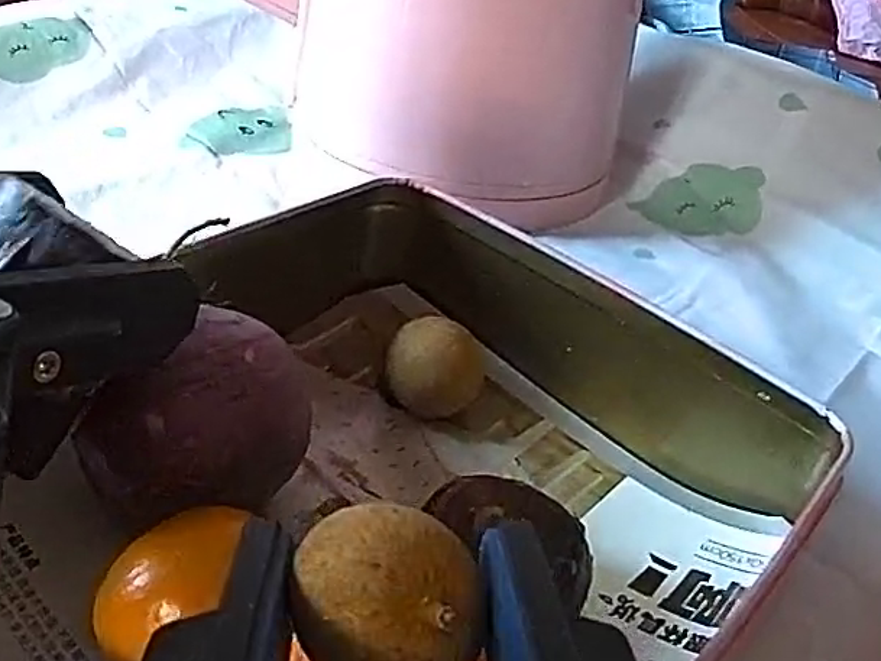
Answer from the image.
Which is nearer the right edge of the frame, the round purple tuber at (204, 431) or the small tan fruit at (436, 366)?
The small tan fruit
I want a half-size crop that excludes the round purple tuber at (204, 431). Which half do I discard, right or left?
Left
